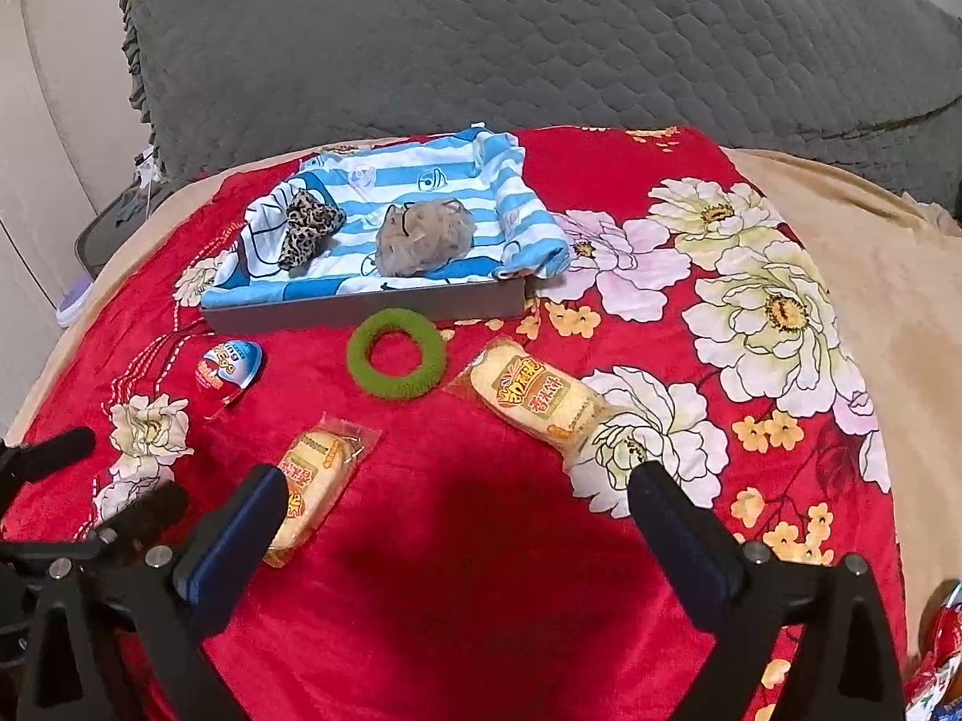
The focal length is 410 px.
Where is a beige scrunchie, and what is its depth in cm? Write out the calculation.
Location: (424, 233)
Edge pixels: (375, 243), (474, 233)
Apparent size = √((474 − 375)² + (243 − 233)²) = 100 px
True size ≈ 8.9 cm
Distance = focal length × true size ÷ apparent size = 410 × 8.9 ÷ 100 = 36.5 cm
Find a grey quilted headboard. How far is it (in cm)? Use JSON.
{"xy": [531, 26], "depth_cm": 50.2}
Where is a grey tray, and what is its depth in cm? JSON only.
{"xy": [364, 308], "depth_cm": 31.9}
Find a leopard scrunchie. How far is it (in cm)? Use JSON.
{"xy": [306, 224], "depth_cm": 39.5}
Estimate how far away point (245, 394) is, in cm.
30.6
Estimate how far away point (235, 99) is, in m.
0.61
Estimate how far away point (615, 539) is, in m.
0.19
